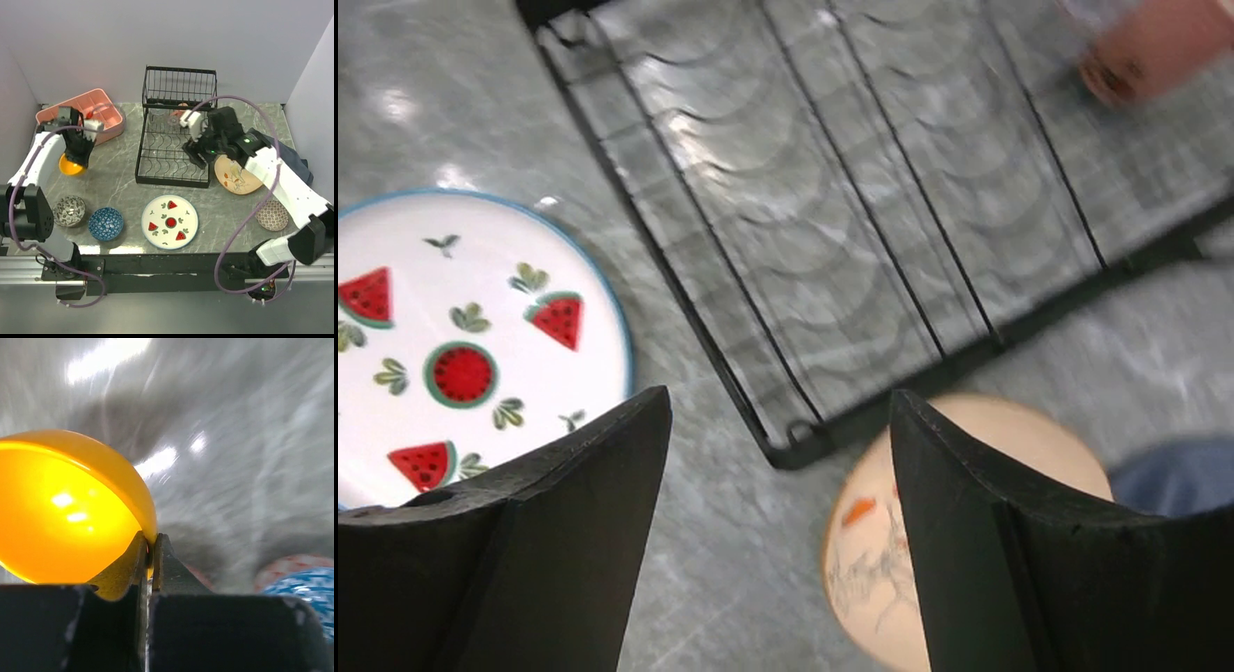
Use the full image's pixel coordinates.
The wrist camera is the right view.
**How far off is the dish rack at pixel (870, 210) from whoever took this picture (centimeters)?**
36.3

**How far into the scene is the terracotta cup at pixel (1152, 56), counting from the camera (centimeters)?**
32.7

**Report the depth value at the point at (765, 242). (Unit: centimeters)**
35.7

**Given the point at (1200, 192) and the point at (647, 65), return the one closer to the camera.**
point at (647, 65)

**quick q: the point at (681, 205) farther from cam than the point at (609, 596)?**
Yes

